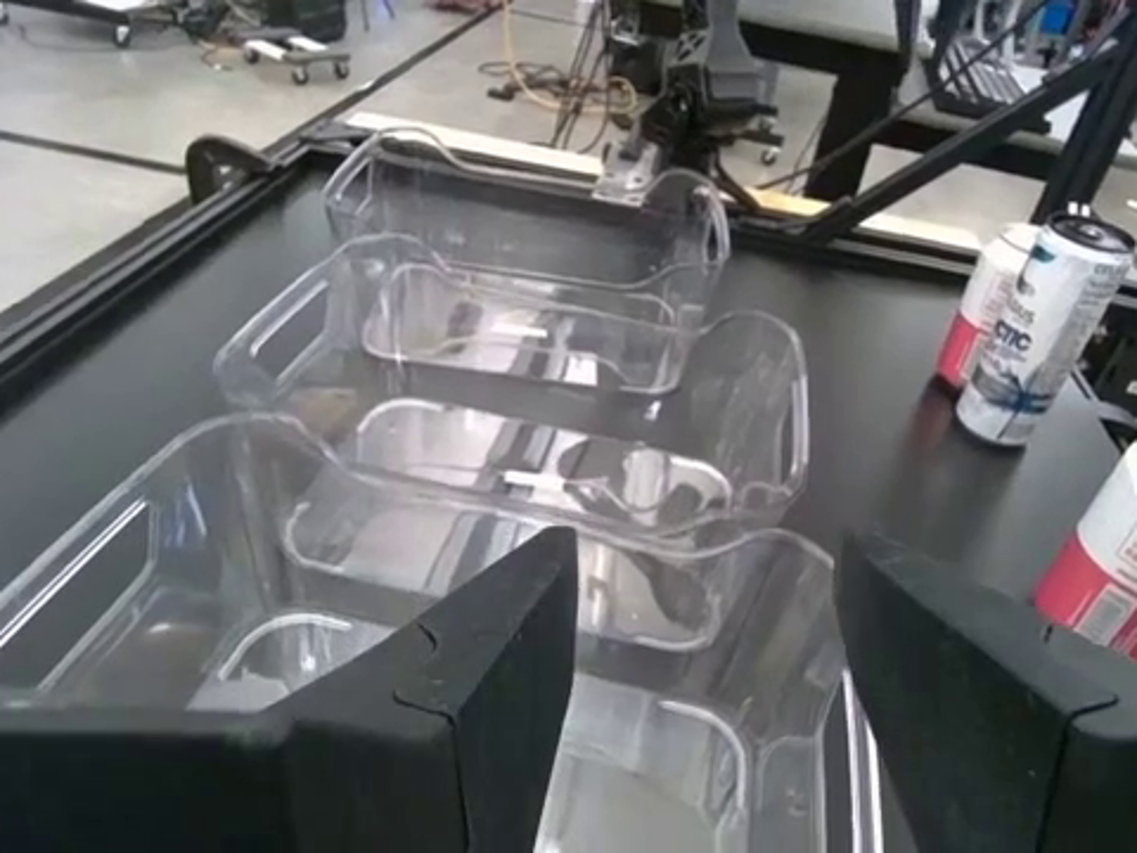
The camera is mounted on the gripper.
- How much is the width of the black-topped can near <1076, 268>?
- 5.5 centimetres
- how long is the black-topped can near <1076, 268> actually, not in the image
- 15.7 centimetres
- From the camera, how far is the black-topped can near <1076, 268>?
- 46.9 centimetres
